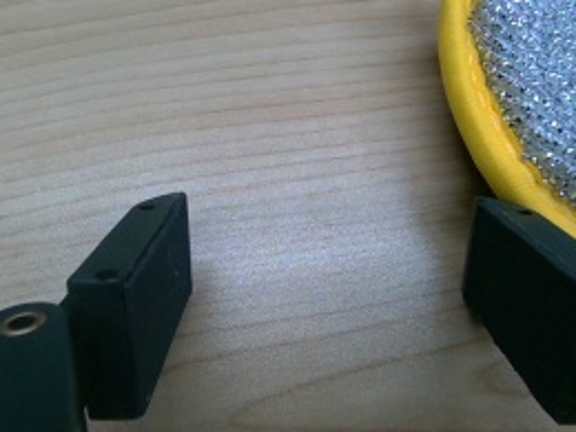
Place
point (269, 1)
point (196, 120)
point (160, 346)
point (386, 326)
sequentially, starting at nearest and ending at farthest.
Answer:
point (160, 346), point (386, 326), point (196, 120), point (269, 1)

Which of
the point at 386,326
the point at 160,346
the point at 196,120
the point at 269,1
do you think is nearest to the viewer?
the point at 160,346

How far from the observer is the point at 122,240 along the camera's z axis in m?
0.076

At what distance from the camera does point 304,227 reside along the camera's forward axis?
117 mm

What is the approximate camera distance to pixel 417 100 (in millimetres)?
136

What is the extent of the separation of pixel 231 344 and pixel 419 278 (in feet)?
0.148

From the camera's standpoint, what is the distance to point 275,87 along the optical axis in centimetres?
13.8

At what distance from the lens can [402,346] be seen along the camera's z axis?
0.343 feet

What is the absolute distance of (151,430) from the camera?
0.316 ft

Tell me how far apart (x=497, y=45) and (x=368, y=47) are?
41 mm

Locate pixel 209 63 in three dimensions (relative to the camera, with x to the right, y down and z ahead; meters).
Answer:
(-0.024, -0.046, 0.142)

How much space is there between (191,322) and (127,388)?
0.038 metres

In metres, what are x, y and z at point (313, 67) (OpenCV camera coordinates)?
(0.007, -0.044, 0.141)

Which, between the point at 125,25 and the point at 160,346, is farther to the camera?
the point at 125,25

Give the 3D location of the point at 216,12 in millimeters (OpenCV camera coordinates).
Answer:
(-23, -66, 152)

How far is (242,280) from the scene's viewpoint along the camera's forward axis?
11.1cm

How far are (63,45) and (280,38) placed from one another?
0.067 metres

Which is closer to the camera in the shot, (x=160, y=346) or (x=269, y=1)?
(x=160, y=346)

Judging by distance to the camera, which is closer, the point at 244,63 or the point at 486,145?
the point at 486,145

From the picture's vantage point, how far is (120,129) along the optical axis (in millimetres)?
130

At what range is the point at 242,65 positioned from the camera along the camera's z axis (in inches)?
5.58

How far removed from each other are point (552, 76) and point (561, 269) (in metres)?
0.063

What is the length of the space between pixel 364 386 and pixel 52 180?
0.091 meters
